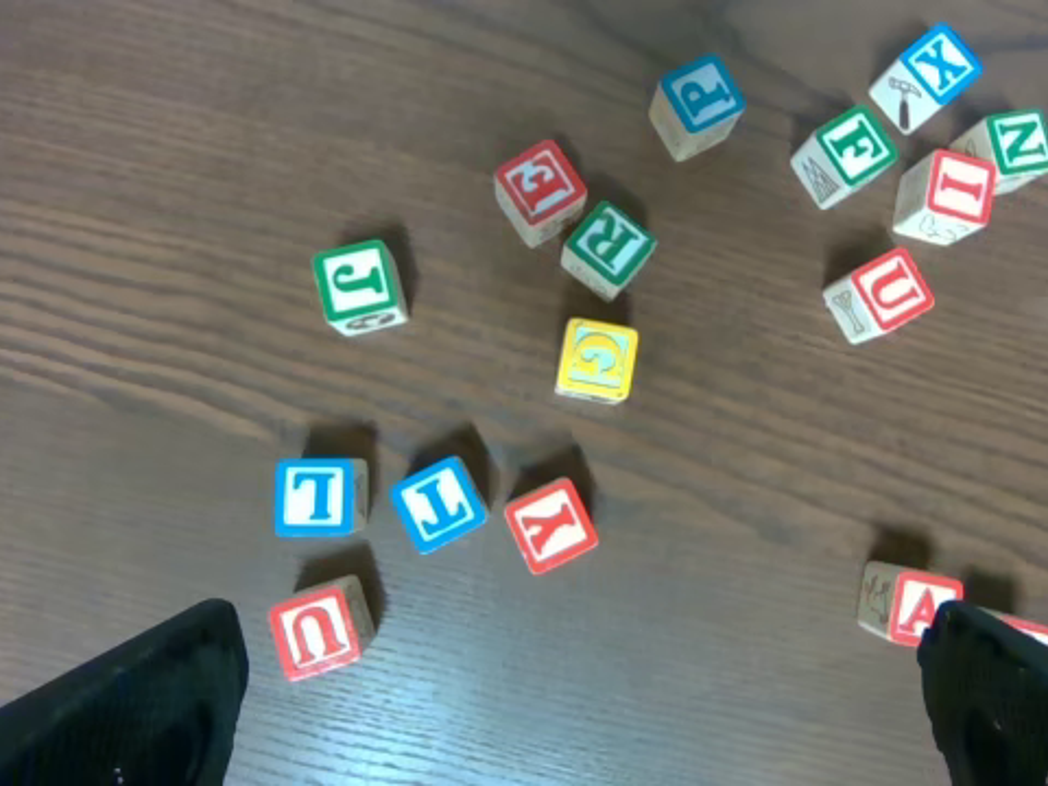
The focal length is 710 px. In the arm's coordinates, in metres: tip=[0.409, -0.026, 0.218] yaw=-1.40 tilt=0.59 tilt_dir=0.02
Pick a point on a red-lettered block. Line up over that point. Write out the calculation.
Red-lettered block: at (551, 522)
Where the gripper would land: (525, 536)
Gap right in the picture ≈ 0.010 m
Gap up in the picture ≈ 0.005 m
Picture right, in the arm's axes = (cos(yaw), sin(yaw)) = (cos(-1.40), sin(-1.40)) = (0.170, -0.985)
Picture up, in the arm's axes = (-sin(yaw), cos(yaw)) = (0.985, 0.170)
Move = gap right × picture right + gap up × picture up = 0.010 × (0.170, -0.985) + 0.005 × (0.985, 0.170) = (0.007, -0.009) m
New position = tip + move = (0.409, -0.026) + (0.007, -0.009) = (0.416, -0.035) m
Length of the move = √(0.007² + (-0.009)²) = 0.011 m
Lined up already (within 0.02 m)? 0.011 < 0.02, so yes
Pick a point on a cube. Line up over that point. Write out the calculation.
Cube: at (937, 68)
Where the gripper would land: (525, 536)
Gap right in the picture ≈ 0.181 m
Gap up in the picture ≈ 0.210 m
Picture right, in the arm's axes = (cos(yaw), sin(yaw)) = (cos(-1.40), sin(-1.40)) = (0.170, -0.985)
Picture up, in the arm's axes = (-sin(yaw), cos(yaw)) = (0.985, 0.170)
Move = gap right × picture right + gap up × picture up = 0.181 × (0.170, -0.985) + 0.210 × (0.985, 0.170) = (0.238, -0.143) m
New position = tip + move = (0.409, -0.026) + (0.238, -0.143) = (0.647, -0.169) m
Length of the move = √(0.238² + (-0.143)²) = 0.278 m
Lined up already (within 0.02 m)? 0.278 ≥ 0.02, so no
